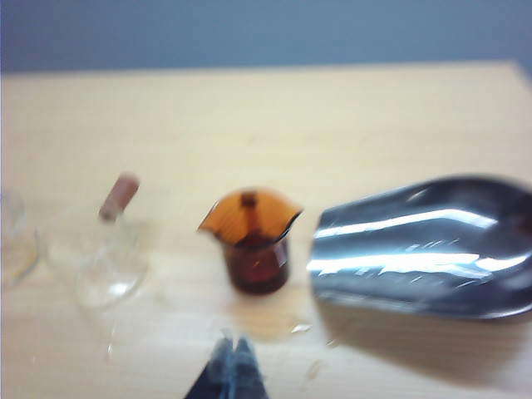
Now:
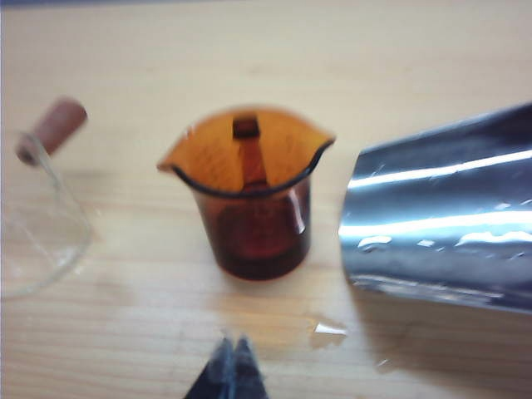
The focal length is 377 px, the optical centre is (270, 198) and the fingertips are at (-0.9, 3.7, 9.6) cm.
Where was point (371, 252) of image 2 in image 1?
[327, 278]
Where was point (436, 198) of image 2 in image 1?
[370, 242]
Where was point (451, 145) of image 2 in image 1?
[380, 208]
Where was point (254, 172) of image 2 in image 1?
[253, 230]
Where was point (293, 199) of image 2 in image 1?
[277, 247]
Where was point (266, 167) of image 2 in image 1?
[260, 224]
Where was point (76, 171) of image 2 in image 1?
[133, 221]
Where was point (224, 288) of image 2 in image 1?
[236, 299]
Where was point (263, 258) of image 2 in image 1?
[260, 282]
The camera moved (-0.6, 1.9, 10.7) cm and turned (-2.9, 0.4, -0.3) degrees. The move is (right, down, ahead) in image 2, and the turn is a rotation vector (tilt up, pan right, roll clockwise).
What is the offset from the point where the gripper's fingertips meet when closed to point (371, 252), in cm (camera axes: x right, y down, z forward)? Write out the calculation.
In image 1: (327, 278)
Lens distortion: small
Corrected for the turn = (327, 278) rotated by (2.9, -0.4, 0.3) degrees = (323, 258)
Disparity in x = 323 - 371 = -48 px
Pixels from centre = 323 - 270 = 53 px
Depth = (focal length * move right - pixels from centre * move ahead) / disparity = (377 * (-0.6) - 53 * 10.7) / (-48) = (-226.2 - 567.1) / (-48) = -793.3 / (-48) = 16.5 cm
Right of the camera = (x - centre x) * depth / focal length = (371 - 270) * 16.5 / 377 = 4.4 cm
Down from the camera = (y - centre y) * depth / focal length = (252 - 198) * 16.5 / 377 = 2.4 cm
From the fingertips = (right, down, depth) - fingertips = (4.4, 2.4, 16.5) - (-0.9, 3.7, 9.6) = (5.3, -1.3, 6.9) cm
Between the fingers? no
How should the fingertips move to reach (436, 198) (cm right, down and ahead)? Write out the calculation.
In image 1: (370, 242)
Lens distortion: small
Corrected for the turn = (370, 242) rotated by (2.9, -0.4, 0.3) degrees = (367, 223)
Disparity in x = 367 - 436 = -69 px
Pixels from centre = 367 - 270 = 97 px
Depth = (focal length * move right - pixels from centre * move ahead) / disparity = (377 * (-0.6) - 97 * 10.7) / (-69) = (-226.2 - 1037.9) / (-69) = -1264.1 / (-69) = 18.3 cm
Right of the camera = (x - centre x) * depth / focal length = (436 - 270) * 18.3 / 377 = 8.1 cm
Down from the camera = (y - centre y) * depth / focal length = (198 - 198) * 18.3 / 377 = 0.0 cm
From the fingertips = (right, down, depth) - fingertips = (8.1, 0.0, 18.3) - (-0.9, 3.7, 9.6) = (9.0, -3.7, 8.7) cm
Between the fingers? no
